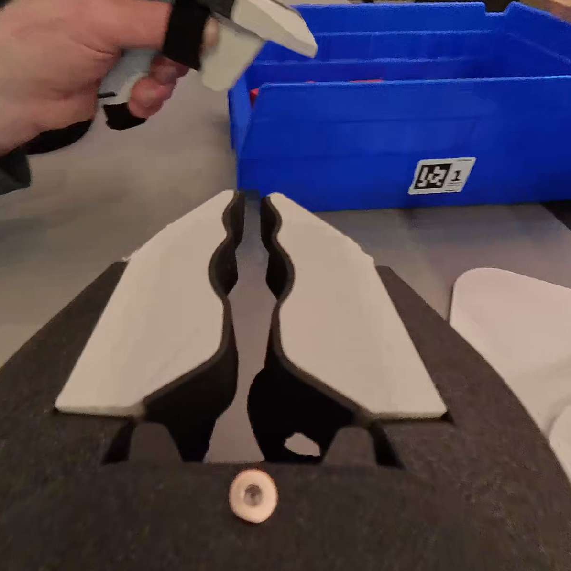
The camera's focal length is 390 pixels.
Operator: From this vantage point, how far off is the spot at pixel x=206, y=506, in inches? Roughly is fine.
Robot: 2 inches.
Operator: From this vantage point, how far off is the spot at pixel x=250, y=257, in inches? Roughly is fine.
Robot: 10 inches.
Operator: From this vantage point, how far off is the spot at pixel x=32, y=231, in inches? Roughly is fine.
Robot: 10 inches.
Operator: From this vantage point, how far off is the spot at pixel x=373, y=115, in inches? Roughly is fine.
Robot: 9 inches.
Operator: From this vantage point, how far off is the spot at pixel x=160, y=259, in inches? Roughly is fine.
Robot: 4 inches.
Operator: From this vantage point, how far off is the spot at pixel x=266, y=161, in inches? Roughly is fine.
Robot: 10 inches.
